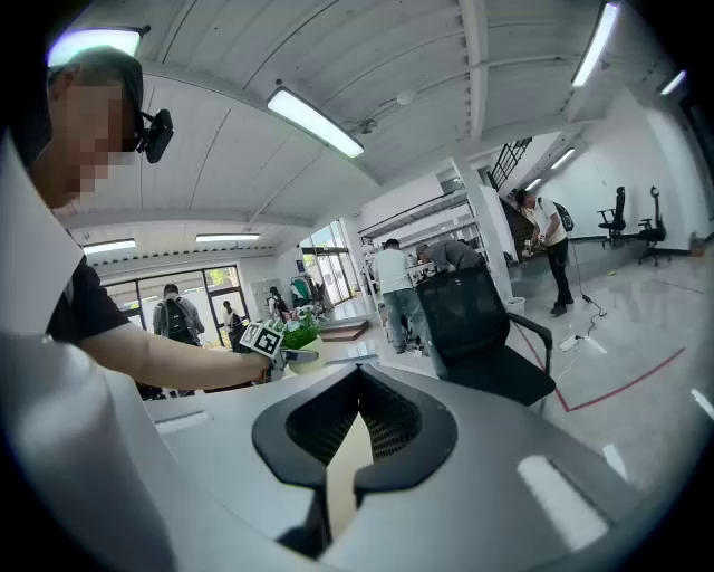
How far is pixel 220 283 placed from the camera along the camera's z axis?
3.624 m

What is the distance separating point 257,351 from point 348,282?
5259mm

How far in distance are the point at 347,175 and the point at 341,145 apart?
1133 mm

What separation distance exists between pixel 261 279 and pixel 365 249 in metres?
3.257

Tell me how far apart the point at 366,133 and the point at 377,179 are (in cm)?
153.2

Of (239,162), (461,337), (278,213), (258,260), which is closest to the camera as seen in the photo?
(461,337)

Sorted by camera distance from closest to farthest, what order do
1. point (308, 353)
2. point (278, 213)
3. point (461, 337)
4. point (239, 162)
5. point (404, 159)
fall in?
point (308, 353) < point (461, 337) < point (239, 162) < point (404, 159) < point (278, 213)

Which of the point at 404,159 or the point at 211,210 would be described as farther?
the point at 404,159

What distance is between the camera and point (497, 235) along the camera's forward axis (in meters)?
2.095

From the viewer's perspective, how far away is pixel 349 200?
10.836 feet

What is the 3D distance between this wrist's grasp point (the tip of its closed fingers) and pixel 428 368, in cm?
185.8

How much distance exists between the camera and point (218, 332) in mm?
3306

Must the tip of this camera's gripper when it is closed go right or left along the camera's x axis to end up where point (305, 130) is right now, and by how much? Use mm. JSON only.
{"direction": "left", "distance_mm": 538}

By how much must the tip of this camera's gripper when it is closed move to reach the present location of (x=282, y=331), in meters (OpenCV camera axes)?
(-0.209, 0.091, 0.328)

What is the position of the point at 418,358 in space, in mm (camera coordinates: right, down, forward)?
(693, 932, 1832)

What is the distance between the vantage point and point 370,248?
2872mm

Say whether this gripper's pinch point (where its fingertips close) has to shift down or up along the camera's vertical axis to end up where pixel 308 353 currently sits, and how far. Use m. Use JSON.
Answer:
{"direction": "down", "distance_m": 0.153}

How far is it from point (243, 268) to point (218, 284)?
787 mm

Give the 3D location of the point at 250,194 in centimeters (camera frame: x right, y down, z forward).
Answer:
(-170.1, -130.7, 217.8)

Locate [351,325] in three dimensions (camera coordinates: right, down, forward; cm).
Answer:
(-18.4, 101.1, 360.4)

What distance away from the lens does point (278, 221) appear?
3.086 m

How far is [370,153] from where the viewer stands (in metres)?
2.184

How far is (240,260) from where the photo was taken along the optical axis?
12.908 ft

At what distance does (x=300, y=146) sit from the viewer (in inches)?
65.42

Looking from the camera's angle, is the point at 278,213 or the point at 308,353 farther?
the point at 278,213

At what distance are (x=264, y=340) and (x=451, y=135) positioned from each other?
3379mm

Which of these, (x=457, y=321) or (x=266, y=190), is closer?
(x=457, y=321)
